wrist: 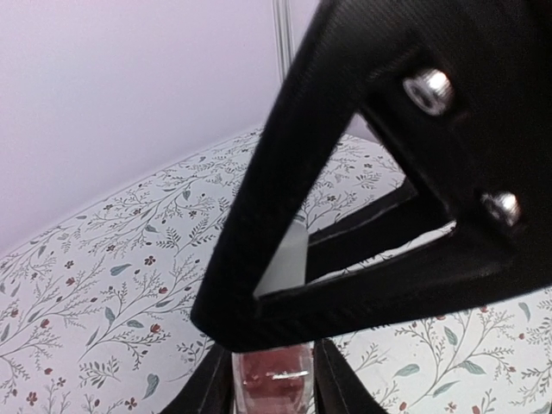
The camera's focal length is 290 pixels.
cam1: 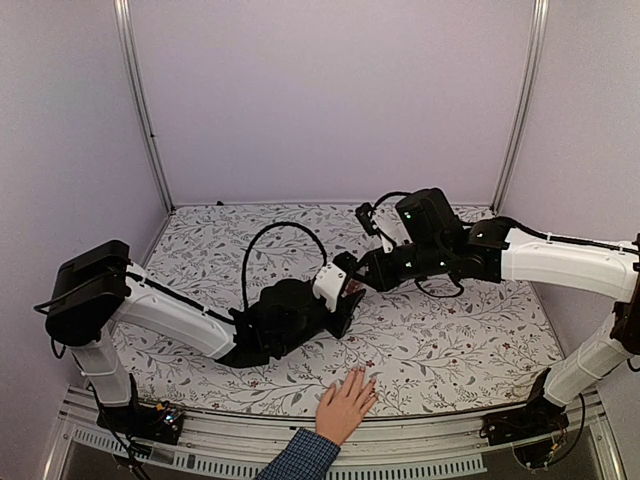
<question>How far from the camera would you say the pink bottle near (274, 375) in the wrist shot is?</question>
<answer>6.9 centimetres</answer>
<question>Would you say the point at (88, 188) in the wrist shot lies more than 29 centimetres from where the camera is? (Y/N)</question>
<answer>Y</answer>
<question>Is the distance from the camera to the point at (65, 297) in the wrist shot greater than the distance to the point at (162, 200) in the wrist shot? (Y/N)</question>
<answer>N</answer>
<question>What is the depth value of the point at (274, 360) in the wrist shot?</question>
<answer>7.0 centimetres</answer>
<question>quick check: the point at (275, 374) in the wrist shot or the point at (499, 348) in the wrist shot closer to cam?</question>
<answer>the point at (275, 374) in the wrist shot</answer>
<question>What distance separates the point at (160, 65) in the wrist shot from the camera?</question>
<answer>51.4 centimetres</answer>
